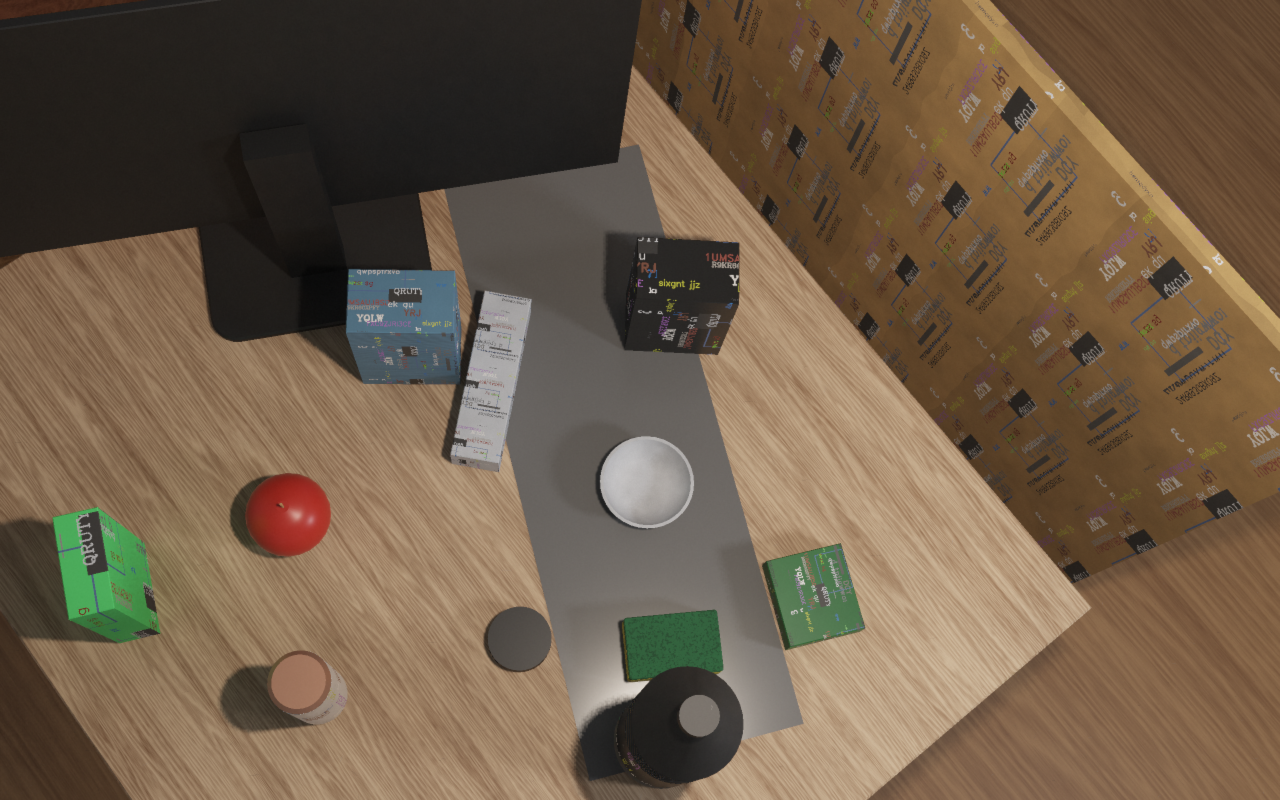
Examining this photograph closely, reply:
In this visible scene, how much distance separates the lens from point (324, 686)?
1.253 metres

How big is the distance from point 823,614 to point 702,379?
0.262 m

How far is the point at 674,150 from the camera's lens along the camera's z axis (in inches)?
61.46

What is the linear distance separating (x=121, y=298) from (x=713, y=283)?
0.587 meters

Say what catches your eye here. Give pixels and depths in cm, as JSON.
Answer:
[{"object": "bottle", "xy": [679, 728], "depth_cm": 111.0}, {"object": "bowl", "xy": [647, 482], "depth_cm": 145.6}]

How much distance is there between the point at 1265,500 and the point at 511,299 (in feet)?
4.545

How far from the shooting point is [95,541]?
124.0cm

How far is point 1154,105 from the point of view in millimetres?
2462

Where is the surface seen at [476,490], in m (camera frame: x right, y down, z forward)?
(-0.158, 0.087, 1.445)

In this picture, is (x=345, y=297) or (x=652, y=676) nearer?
(x=652, y=676)

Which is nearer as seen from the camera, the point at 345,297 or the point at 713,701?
the point at 713,701

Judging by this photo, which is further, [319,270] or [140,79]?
[319,270]

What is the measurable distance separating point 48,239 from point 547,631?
0.576 m

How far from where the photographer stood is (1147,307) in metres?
1.342

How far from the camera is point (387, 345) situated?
135.0 centimetres

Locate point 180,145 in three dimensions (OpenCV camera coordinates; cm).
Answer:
(-37.8, -20.9, 123.0)

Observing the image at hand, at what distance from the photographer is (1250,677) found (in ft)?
7.249

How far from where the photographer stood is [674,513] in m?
1.434
